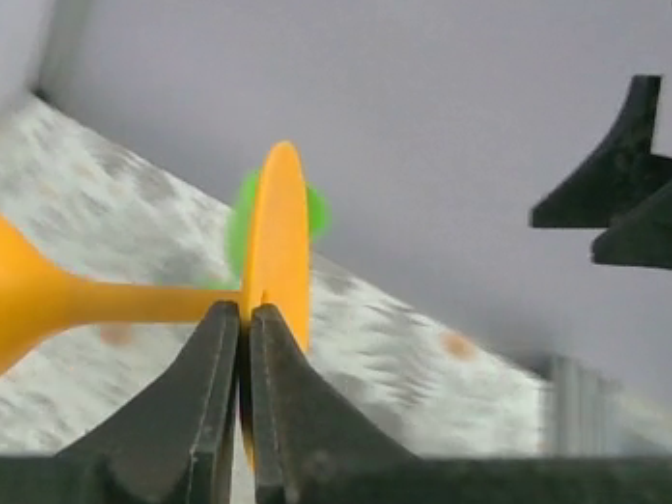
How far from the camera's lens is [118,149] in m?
0.870

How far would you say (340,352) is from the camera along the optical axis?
2.690ft

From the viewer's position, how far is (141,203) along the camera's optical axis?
2.717 feet

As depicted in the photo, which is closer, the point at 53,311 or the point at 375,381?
the point at 53,311

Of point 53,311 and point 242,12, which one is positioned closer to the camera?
point 53,311

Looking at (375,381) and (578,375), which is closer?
(375,381)

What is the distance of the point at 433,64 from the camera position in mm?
800

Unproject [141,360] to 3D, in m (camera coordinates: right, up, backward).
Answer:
(-0.182, -0.101, -0.692)

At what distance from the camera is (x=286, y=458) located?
0.077m

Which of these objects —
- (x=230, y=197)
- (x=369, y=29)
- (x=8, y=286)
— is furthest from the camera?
(x=230, y=197)

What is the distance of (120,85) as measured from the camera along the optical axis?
89.2 centimetres

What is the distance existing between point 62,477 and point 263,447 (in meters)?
0.050

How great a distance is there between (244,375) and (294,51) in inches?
28.95

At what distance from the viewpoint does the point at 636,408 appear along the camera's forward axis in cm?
99.4

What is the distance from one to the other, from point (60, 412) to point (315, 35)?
46.4 centimetres

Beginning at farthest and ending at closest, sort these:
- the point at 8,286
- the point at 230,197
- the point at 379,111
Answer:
the point at 230,197
the point at 379,111
the point at 8,286

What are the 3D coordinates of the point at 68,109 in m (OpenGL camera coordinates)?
(-0.343, 0.183, -0.928)

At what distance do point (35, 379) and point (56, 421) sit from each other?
4.4cm

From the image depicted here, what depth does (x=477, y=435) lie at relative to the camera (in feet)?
2.739

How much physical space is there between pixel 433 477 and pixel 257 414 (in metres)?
0.062

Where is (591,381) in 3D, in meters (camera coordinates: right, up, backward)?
(0.320, -0.162, -0.988)

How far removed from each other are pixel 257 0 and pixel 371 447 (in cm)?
77.6

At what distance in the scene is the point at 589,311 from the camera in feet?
3.115
